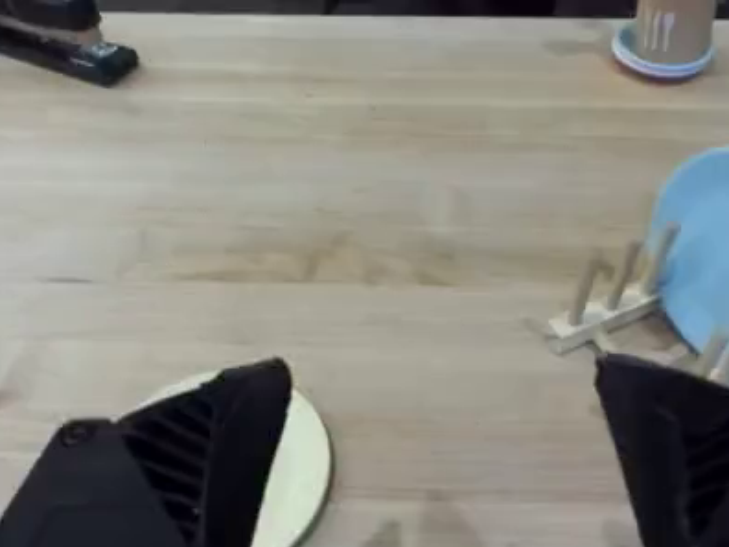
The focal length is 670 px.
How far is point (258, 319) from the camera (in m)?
0.397
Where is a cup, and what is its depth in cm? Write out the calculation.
Position in the image: (671, 28)
Edges: (634, 32), (711, 32)
Apparent span = 711 - 634 = 77 px
True span ≈ 5.8 cm
Distance from the camera = focal length · true span / apparent span = 670 · 5.8 / 77 = 50.5 cm
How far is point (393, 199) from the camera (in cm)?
45.8
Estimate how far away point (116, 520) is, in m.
0.119
